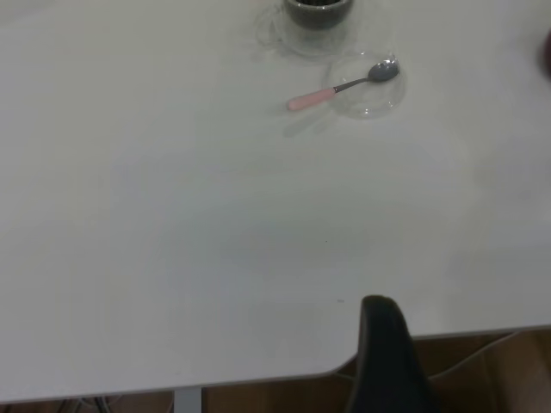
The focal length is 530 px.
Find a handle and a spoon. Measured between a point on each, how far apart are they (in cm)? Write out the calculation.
Handle: at (306, 101), depth ≈ 56.7 cm
Spoon: at (385, 70), depth ≈ 57.6 cm
Offset across the image ≈ 9.2 cm
Depth offset = 57.6 − 56.7 = 0.9 cm
Straight-line distance = √(offset across the image² + depth offset²) = √(9.2² + 0.9²) = 9.2 cm
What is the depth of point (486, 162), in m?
0.527
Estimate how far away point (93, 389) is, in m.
0.450
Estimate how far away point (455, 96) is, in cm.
56.2
